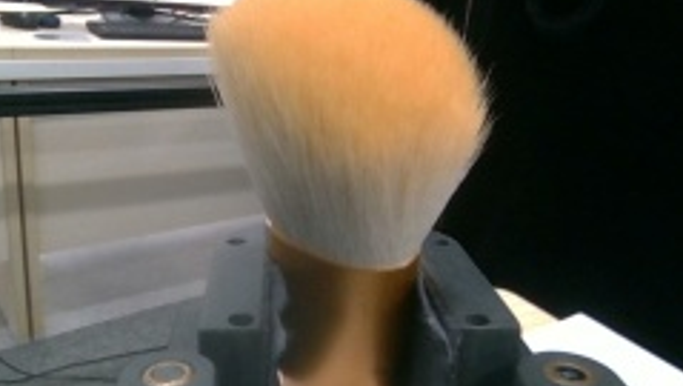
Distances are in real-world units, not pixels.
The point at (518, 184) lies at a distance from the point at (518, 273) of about 20 cm.
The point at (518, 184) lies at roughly 143 cm from the camera.
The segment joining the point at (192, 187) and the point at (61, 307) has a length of 49 cm.
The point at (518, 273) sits 145 cm from the camera.
